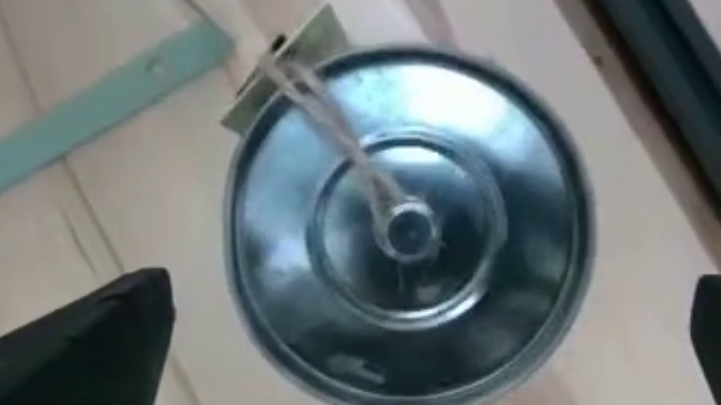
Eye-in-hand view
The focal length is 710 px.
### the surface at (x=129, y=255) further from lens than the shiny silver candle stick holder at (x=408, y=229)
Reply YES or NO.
YES.

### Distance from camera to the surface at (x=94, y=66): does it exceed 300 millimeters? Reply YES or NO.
NO.

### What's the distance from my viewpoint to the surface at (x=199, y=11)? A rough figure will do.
233 millimeters.

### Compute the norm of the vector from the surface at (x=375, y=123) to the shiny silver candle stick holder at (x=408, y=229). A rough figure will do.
21 millimeters.

